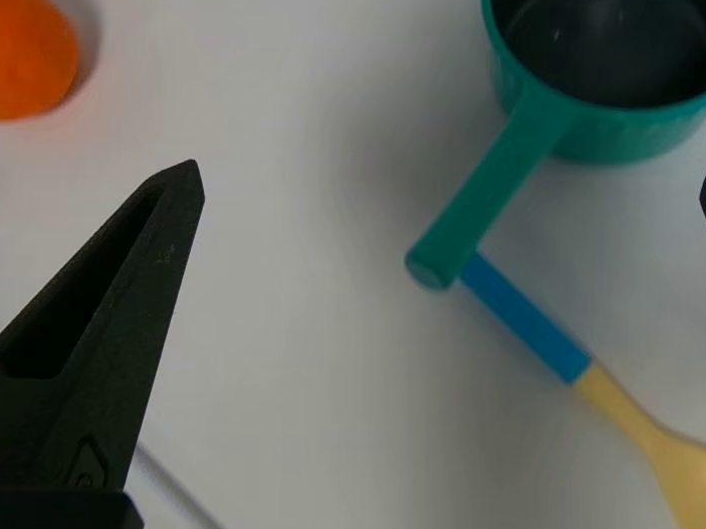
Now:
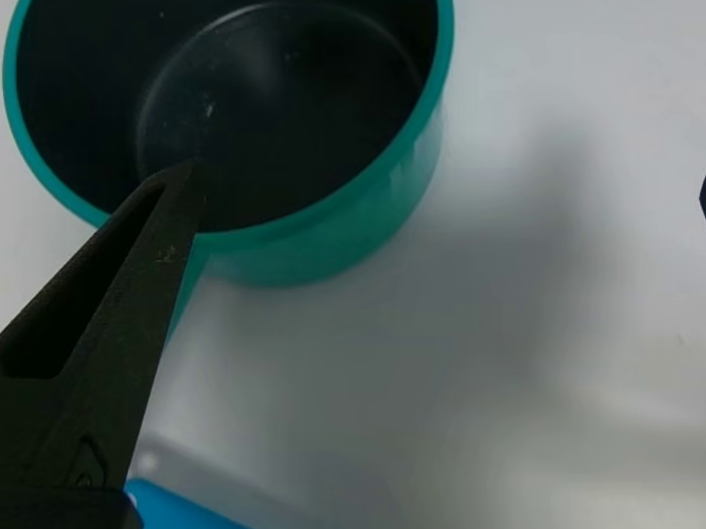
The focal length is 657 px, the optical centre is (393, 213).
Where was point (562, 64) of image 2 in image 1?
out of view
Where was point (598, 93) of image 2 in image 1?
out of view
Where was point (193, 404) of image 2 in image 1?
hidden
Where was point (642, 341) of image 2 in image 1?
out of view
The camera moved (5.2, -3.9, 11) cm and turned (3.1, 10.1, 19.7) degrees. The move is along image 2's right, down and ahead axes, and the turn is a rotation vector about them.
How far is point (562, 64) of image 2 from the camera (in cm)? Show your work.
Match in image 1: out of view, so can't triangulate
Estimated depth ~ 24.7 cm
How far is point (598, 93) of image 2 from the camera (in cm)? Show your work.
Match in image 1: out of view, so can't triangulate
Estimated depth ~ 24.2 cm
